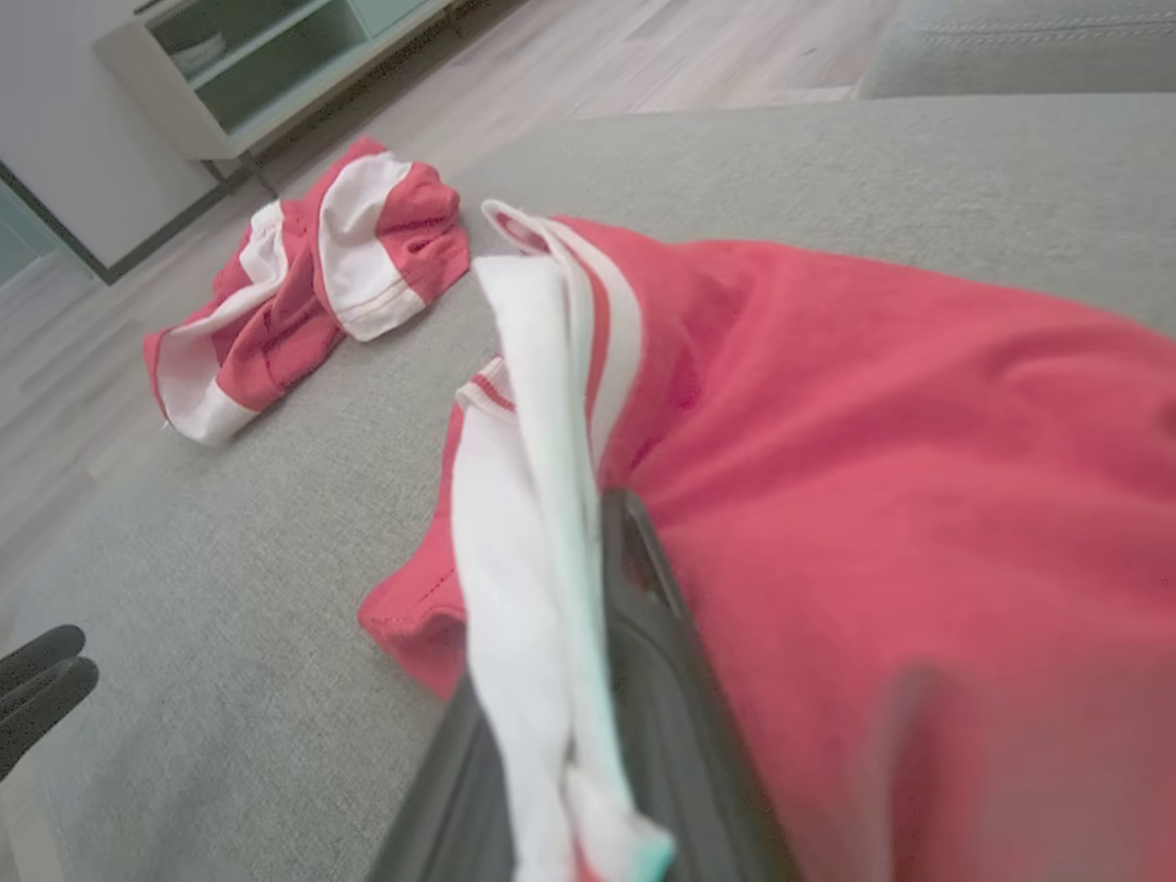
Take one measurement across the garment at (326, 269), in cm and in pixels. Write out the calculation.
Real size ≈ 17.7 cm
Edge pixels: (154, 391), (445, 186)
Size in the image = sqrt((445 - 154)^2 + (391 - 186)^2) = 356 px
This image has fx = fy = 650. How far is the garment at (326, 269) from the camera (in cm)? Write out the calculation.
Distance = focal length * real size / size in the image = 650 * 17.7 / 356 = 32.3 cm
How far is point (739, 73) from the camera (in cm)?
126.5
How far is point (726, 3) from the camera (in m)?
1.555
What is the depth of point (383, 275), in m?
0.312
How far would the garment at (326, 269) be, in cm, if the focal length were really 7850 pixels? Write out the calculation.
Distance = focal length * real size / size in the image = 7850 * 17.7 / 356 = 390.3 cm
